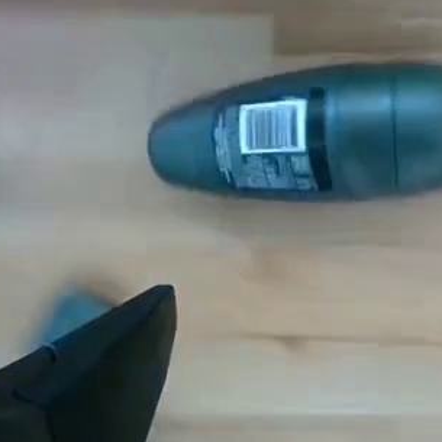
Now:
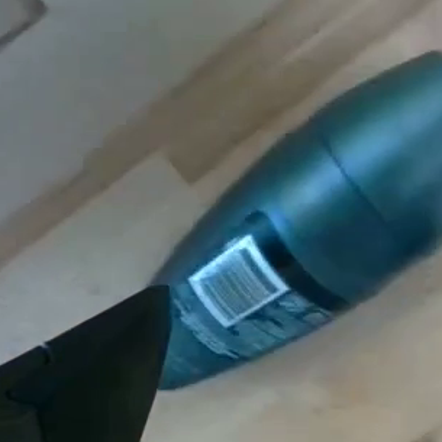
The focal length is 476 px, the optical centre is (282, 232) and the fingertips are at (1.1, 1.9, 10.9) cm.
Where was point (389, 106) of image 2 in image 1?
out of view
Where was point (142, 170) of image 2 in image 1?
[249, 19]
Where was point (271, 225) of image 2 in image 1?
[324, 106]
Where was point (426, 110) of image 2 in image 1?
out of view
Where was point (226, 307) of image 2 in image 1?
[253, 138]
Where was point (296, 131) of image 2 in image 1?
[372, 64]
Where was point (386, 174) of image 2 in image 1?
[418, 125]
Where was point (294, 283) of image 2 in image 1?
[312, 153]
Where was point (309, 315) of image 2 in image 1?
[303, 179]
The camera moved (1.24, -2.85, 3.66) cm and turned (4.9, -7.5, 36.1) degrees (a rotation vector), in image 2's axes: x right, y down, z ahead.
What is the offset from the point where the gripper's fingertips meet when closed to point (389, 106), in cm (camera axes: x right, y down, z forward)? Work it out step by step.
Same point in image 1: out of view, so can't triangulate
Depth ~ 10.6 cm
Right of the camera = (x - centre x) * depth / focal length = (389 - 282) * 10.6 / 476 = 2.4 cm
Down from the camera = (y - centre y) * depth / focal length = (106 - 232) * 10.6 / 476 = -2.8 cm
Offset = (right, down, depth) - fingertips = (2.4, -2.8, 10.6) - (1.1, 1.9, 10.9) = (1.3, -4.7, -0.3) cm
Would the fingertips close on that exact spot? no
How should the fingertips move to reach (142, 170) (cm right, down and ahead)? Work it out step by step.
Same point in image 1: (249, 19)
Lens distortion: small
Corrected for the turn = (249, 19) rotated by (-4.9, 7.5, -36.1) degrees = (206, 105)
Shift in y = 105 - 170 = -65 px
Pixels from centre = 105 - 232 = -127 px
Depth = (focal length * move down - pixels from centre * move ahead) / shift = (476 * (-2.85) - (-127) * 3.66) / (-65) = (-1356.6 - (-464.82)) / (-65) = -891.78 / (-65) = 13.7 cm
Right of the camera = (x - centre x) * depth / focal length = (142 - 282) * 13.7 / 476 = -4.0 cm
Down from the camera = (y - centre y) * depth / focal length = (170 - 232) * 13.7 / 476 = -1.8 cm
Offset = (right, down, depth) - fingertips = (-4.0, -1.8, 13.7) - (1.1, 1.9, 10.9) = (-5.1, -3.7, 2.8) cm
Would the fingertips close on that exact spot? no
